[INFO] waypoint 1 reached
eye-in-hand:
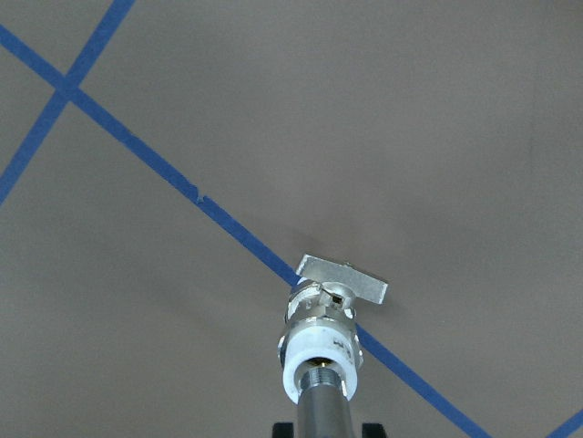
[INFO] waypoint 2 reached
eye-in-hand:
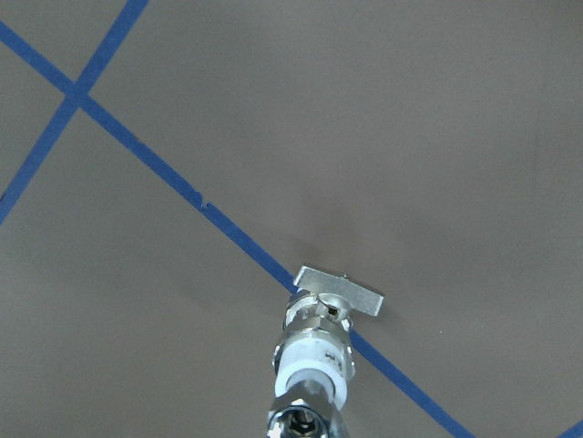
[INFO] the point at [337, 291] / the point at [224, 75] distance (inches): 5.6
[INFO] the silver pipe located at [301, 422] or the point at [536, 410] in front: silver pipe located at [301, 422]
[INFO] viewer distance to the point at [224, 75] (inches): 9.9
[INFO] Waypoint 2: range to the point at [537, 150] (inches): 9.6
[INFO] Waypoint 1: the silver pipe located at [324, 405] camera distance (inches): 6.6
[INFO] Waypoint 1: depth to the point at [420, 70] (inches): 9.5
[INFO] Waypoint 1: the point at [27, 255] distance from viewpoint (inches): 11.3
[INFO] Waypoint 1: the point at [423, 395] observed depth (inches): 11.4
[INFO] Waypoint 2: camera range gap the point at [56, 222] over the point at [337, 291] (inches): 2.3
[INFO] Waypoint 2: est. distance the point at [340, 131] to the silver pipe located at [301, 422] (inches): 6.3
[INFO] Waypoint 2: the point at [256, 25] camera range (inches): 9.6
